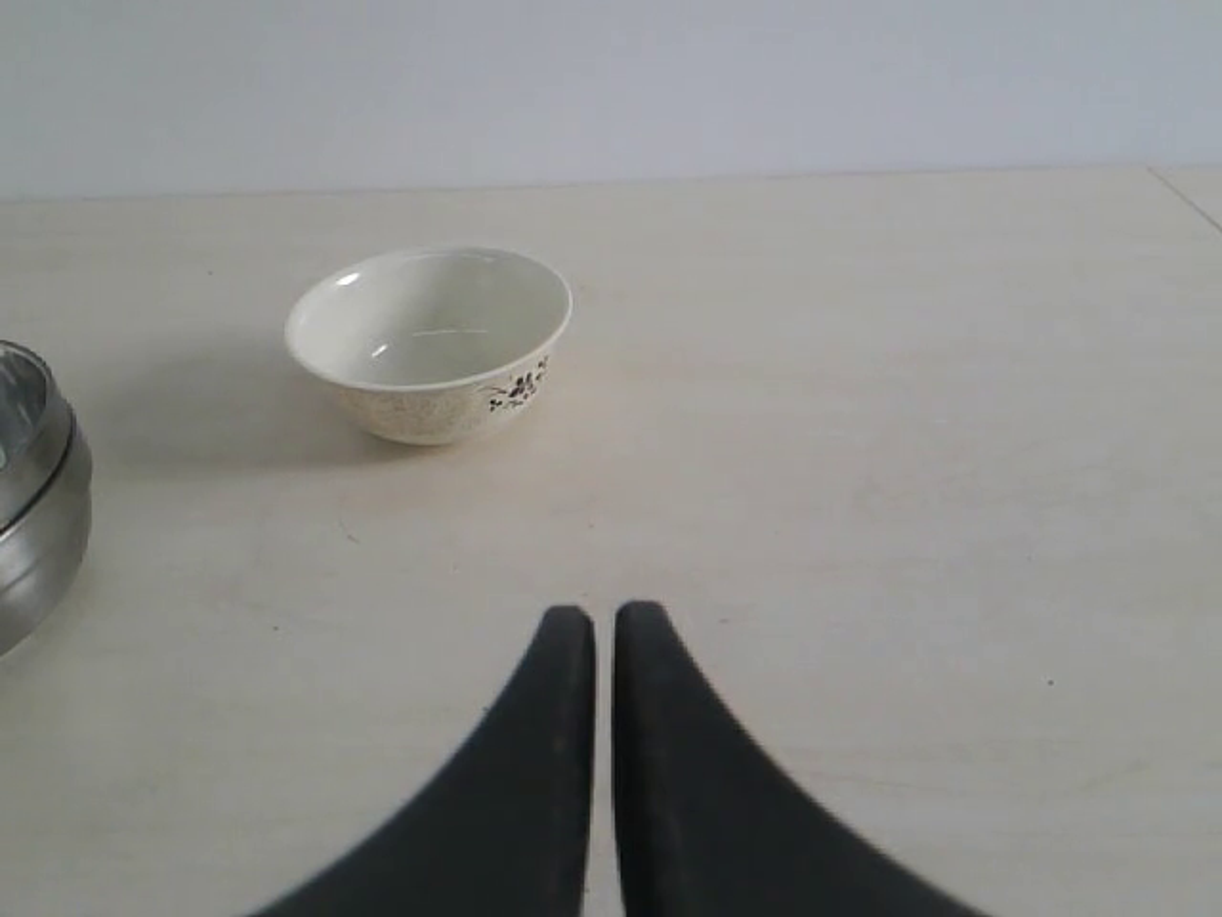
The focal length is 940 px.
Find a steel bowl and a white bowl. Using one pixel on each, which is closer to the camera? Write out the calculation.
Steel bowl: pixel (35, 415), depth ≈ 32.1 cm
White bowl: pixel (430, 342), depth ≈ 47.2 cm
Comparison: 32.1 < 47.2
Closer: steel bowl
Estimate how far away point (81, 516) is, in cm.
31.9
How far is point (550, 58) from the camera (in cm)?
62.0
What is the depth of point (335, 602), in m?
0.351
